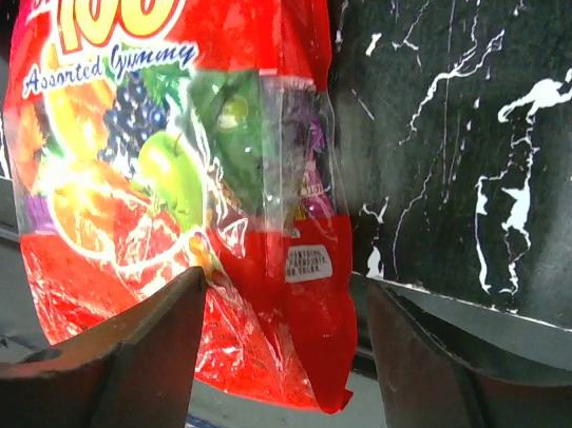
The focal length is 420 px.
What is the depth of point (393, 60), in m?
0.154
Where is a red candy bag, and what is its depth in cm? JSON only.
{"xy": [170, 127], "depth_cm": 13.5}
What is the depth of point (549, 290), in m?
0.147
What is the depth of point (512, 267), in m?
0.151
